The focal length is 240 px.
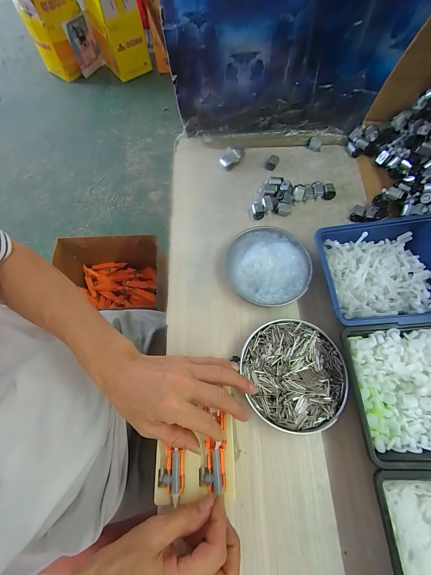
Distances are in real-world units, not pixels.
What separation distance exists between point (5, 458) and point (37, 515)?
0.07 metres

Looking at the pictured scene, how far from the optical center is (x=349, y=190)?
17.66 inches

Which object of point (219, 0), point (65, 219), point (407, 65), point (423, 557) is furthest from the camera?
point (65, 219)

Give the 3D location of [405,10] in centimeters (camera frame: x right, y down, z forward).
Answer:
(26.8, -39.2, 33.8)

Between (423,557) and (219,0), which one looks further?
(219,0)

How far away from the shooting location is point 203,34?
1.161 feet

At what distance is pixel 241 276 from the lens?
0.37m

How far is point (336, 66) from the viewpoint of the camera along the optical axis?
39.6 centimetres

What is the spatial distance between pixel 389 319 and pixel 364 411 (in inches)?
4.38

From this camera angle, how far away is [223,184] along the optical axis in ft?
1.47

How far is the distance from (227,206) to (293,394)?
0.32 metres

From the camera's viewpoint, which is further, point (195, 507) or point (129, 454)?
point (129, 454)

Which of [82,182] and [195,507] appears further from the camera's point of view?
[82,182]

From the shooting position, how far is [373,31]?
1.178 feet

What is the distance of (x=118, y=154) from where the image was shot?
4.680 feet

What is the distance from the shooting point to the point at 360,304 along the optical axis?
1.096 ft

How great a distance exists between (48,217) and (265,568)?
5.001 feet

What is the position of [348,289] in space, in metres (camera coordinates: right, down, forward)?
(0.187, 0.003, 0.337)

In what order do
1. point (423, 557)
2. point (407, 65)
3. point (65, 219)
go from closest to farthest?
point (423, 557), point (407, 65), point (65, 219)

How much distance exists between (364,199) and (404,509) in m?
0.44

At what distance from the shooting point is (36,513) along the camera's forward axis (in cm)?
25.0

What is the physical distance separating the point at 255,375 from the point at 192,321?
4.53 inches

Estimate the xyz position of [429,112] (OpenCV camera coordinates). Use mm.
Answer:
(341, -279, 382)
